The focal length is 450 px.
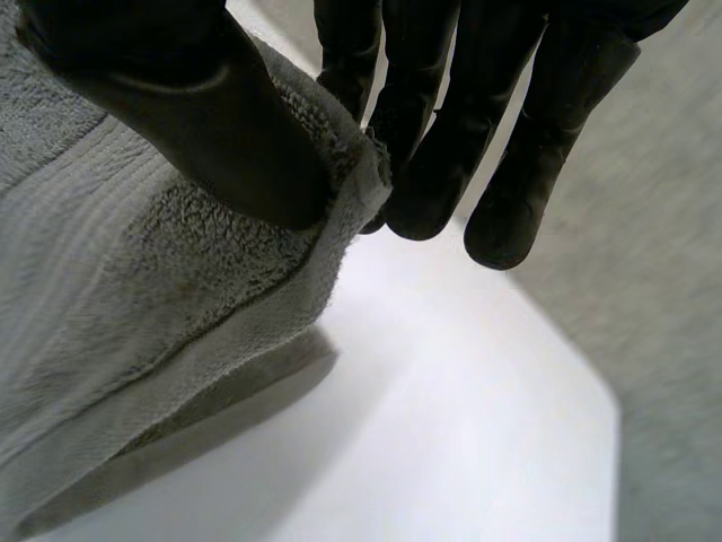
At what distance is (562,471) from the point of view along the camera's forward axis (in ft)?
1.476

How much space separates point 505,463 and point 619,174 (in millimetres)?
393

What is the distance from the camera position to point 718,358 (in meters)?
0.565

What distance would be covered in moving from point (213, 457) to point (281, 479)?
0.043m

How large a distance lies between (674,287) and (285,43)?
27.07 inches

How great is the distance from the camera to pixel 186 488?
23.0 cm

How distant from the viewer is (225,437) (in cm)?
26.0

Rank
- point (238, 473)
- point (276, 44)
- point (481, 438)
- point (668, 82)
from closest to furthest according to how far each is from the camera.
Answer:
point (238, 473) < point (481, 438) < point (668, 82) < point (276, 44)

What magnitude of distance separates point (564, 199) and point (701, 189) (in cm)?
15.0

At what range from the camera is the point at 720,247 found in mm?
533

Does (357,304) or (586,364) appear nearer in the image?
(357,304)

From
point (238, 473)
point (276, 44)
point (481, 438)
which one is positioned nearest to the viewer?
point (238, 473)

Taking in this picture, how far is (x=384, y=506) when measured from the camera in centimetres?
30.3

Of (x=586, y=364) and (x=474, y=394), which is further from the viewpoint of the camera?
(x=586, y=364)

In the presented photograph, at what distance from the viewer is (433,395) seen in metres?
0.405

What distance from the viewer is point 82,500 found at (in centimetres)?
20.3

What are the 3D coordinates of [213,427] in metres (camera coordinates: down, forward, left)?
(0.094, 0.259, 0.084)

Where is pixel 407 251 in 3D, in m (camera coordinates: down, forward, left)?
(-0.020, 0.549, -0.063)

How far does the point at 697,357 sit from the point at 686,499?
0.222m

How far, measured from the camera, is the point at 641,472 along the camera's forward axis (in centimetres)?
65.2

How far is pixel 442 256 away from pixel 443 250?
0.018 m

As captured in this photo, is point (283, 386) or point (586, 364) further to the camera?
point (586, 364)

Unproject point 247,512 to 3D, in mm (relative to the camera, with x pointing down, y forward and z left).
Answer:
(134, 241, 60)
